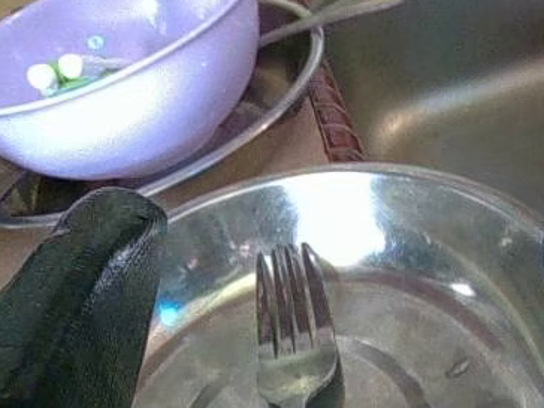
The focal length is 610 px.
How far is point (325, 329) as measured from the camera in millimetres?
175

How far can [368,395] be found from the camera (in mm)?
161

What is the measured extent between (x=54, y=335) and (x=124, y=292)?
0.018 m

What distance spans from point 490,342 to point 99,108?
148 mm

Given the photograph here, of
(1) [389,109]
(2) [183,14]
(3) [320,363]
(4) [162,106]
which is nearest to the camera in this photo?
(3) [320,363]

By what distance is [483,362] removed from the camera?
156mm

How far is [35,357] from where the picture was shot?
63mm

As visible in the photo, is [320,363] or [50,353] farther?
[320,363]

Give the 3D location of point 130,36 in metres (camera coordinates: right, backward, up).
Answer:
(-0.069, -0.298, 0.082)

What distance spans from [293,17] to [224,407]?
7.10 inches

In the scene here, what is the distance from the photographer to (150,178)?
9.76 inches

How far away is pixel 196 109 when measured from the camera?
23.1cm

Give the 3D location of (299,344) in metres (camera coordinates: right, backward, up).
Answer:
(0.008, -0.174, -0.041)

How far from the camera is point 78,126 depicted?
0.708 feet

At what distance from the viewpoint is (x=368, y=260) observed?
0.613ft

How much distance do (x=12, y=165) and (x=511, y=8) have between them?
0.351m

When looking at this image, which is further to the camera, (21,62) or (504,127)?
(504,127)

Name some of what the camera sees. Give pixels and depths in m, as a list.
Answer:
- sink [504,32]: 0.434 m
